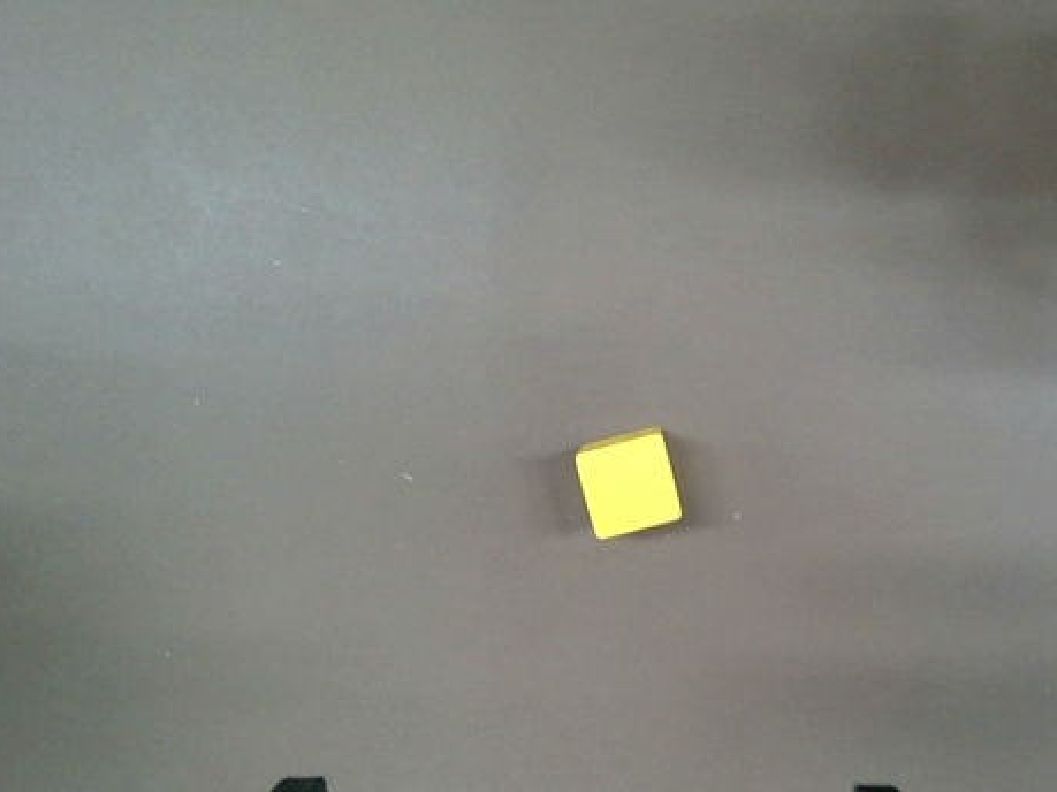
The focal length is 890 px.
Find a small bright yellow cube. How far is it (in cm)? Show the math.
Position in the image: (629, 484)
Opposite edges: (617, 438), (640, 528)
Span in the image = sqrt((640 - 617)^2 + (528 - 438)^2) = 93 px
Physical span ≈ 5.0 cm
Distance = focal length * physical span / span in the image = 890 * 5.0 / 93 = 47.8 cm
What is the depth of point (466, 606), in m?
0.547
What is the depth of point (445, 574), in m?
0.544
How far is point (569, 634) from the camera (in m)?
0.551
